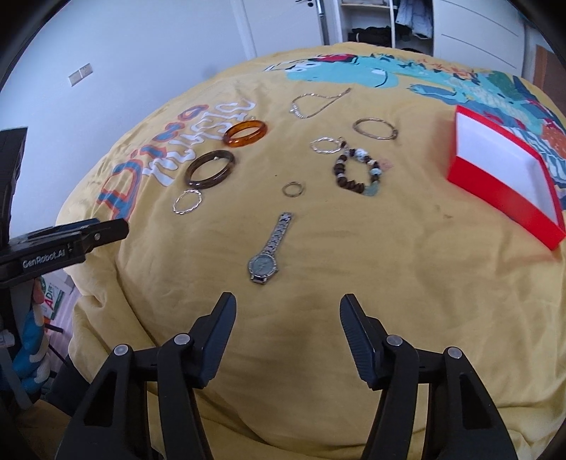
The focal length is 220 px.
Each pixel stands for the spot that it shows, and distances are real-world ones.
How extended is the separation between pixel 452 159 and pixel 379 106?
0.627 ft

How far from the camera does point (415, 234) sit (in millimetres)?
174

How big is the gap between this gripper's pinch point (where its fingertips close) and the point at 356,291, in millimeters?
58

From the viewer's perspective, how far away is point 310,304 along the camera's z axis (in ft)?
0.518

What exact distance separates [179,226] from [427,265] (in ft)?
0.817

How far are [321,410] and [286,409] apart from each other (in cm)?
2.4

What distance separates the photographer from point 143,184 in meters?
0.281

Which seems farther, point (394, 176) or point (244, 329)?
point (394, 176)

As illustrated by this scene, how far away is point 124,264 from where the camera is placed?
0.687 feet

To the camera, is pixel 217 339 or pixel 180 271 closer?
pixel 217 339

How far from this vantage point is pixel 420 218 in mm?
182

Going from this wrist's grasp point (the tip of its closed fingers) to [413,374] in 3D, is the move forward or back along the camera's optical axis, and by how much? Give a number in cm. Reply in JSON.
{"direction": "back", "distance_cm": 7.7}

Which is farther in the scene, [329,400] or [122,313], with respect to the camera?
[122,313]

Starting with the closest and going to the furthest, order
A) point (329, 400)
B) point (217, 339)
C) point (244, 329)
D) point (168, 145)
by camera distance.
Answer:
1. point (217, 339)
2. point (329, 400)
3. point (244, 329)
4. point (168, 145)

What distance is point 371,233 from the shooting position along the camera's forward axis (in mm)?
183

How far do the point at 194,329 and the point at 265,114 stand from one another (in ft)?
1.289

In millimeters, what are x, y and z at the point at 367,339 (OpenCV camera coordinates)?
(30, 38, 74)

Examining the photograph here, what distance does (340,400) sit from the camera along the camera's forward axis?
0.116 m

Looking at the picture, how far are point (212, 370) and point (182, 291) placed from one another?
129 millimetres

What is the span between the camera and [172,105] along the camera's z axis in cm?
58.1

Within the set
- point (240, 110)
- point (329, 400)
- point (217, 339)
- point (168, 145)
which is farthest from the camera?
point (240, 110)

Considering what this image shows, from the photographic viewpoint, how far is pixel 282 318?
0.155 m

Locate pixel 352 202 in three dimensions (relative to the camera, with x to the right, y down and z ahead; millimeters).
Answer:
(63, -38, 205)

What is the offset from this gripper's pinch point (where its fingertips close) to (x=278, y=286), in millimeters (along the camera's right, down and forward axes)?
(-9, -1, 41)

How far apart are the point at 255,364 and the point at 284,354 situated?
0.023m

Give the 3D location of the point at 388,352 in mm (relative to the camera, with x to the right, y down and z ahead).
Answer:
(37, 41, 67)

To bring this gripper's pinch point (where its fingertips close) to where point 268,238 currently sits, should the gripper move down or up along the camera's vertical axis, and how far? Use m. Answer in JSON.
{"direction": "up", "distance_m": 0.039}
